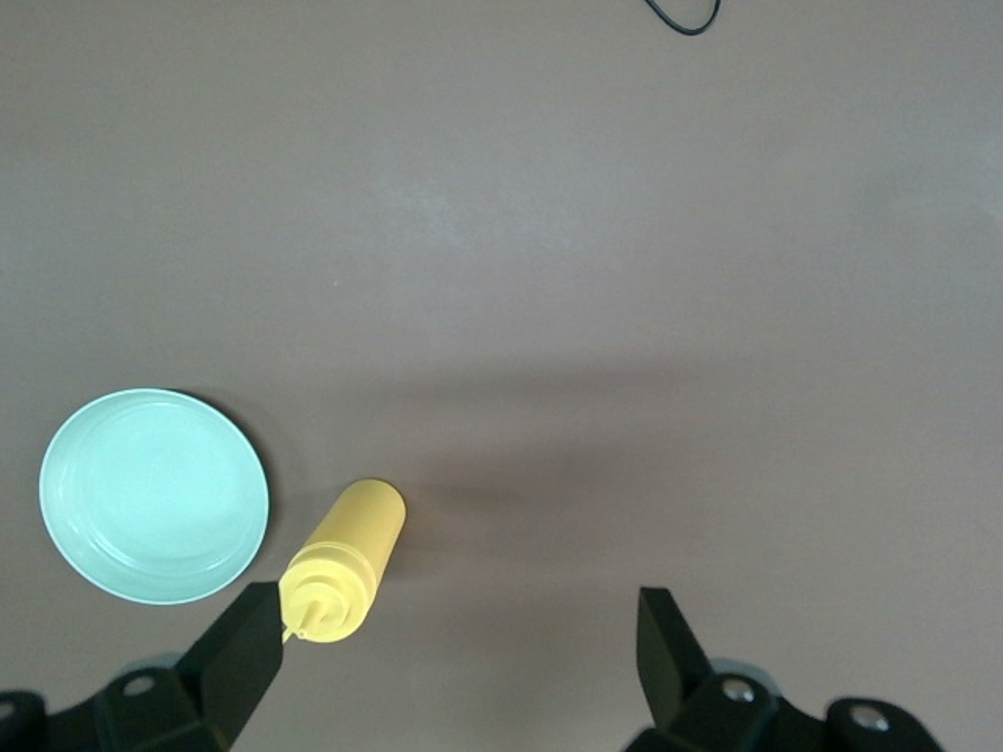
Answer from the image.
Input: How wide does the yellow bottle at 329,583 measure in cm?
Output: 5.7
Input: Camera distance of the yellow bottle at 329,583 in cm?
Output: 39.1
